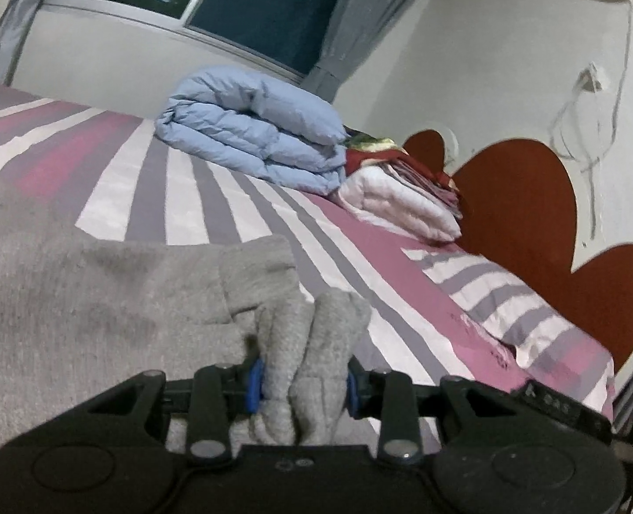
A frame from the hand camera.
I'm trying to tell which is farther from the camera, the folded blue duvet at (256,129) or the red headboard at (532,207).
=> the red headboard
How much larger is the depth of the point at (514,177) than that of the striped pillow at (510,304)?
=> approximately 38.5cm
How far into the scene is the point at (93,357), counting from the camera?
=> approximately 13.8cm
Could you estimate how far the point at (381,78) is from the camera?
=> approximately 184.6cm
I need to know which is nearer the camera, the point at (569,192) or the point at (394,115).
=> the point at (569,192)
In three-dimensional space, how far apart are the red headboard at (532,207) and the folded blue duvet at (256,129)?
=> approximately 95.1cm
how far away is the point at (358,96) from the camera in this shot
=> approximately 185.6cm
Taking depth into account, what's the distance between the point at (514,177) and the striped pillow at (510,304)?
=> approximately 63.7cm
